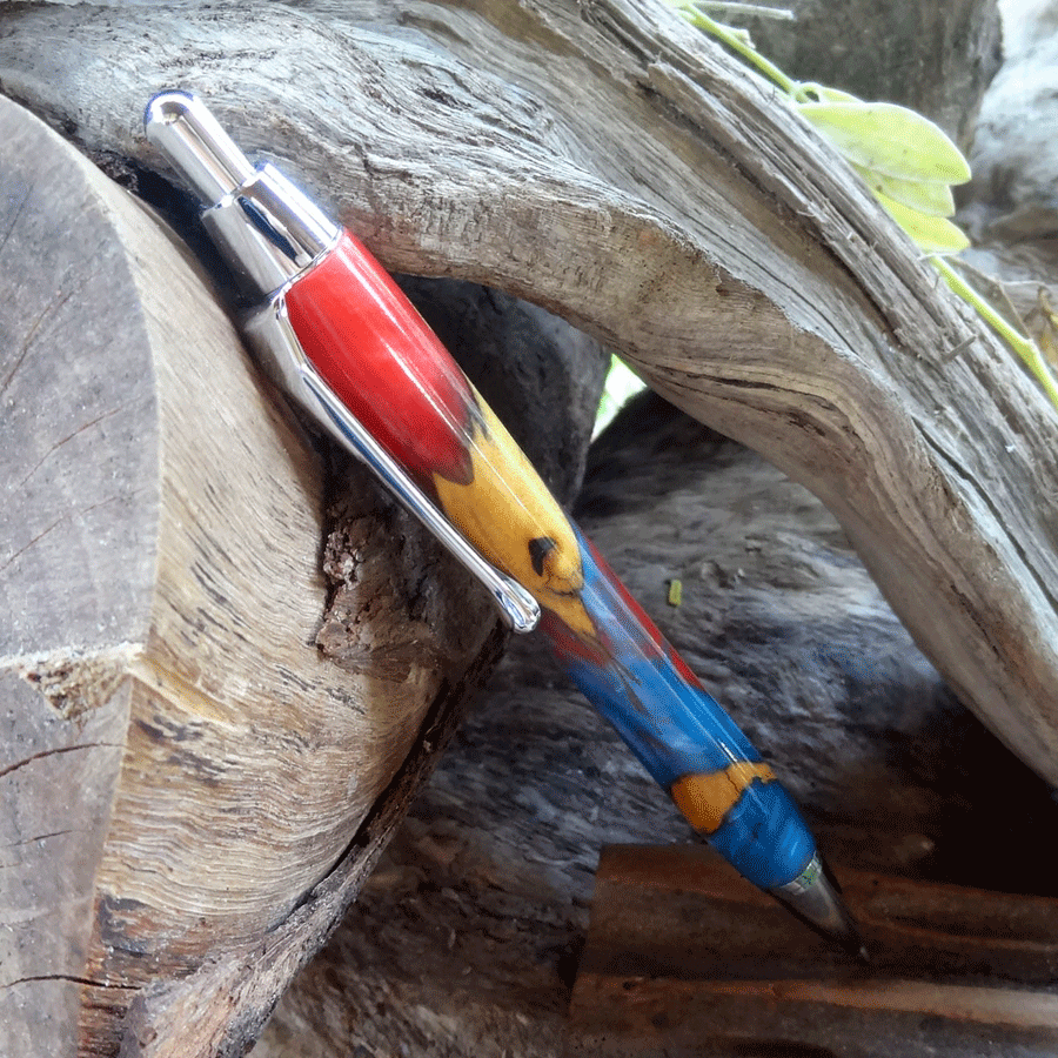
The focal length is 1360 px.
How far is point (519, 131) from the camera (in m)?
0.182
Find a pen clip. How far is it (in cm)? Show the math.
Pixel: (376, 456)
Edges: (249, 317), (534, 628)
Size in pixels = √((534 − 249)² + (628 − 317)²) = 422 px
Physical size ≈ 5.0 cm
Depth = focal length × physical size / size in pixels = 1360 × 5.0 / 422 = 16.1 cm
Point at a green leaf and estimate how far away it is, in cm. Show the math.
Pixel: (889, 140)
Edges: (797, 105), (969, 171)
Size in pixels = √((969 − 797)² + (171 − 105)²) = 184 px
Physical size ≈ 3.2 cm
Depth = focal length × physical size / size in pixels = 1360 × 3.2 / 184 = 23.7 cm
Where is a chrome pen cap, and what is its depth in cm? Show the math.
Pixel: (240, 198)
Edges: (153, 99), (301, 270)
Size in pixels = √((301 − 153)² + (270 − 99)²) = 226 px
Physical size ≈ 2.6 cm
Depth = focal length × physical size / size in pixels = 1360 × 2.6 / 226 = 15.6 cm
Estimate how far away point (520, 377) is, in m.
0.239
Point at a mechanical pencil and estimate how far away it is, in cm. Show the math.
Pixel: (480, 497)
Edges: (151, 104), (862, 950)
Size in pixels = √((862 − 151)² + (950 − 104)²) = 1105 px
Physical size ≈ 13.7 cm
Depth = focal length × physical size / size in pixels = 1360 × 13.7 / 1105 = 16.9 cm
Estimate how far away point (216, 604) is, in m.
0.146
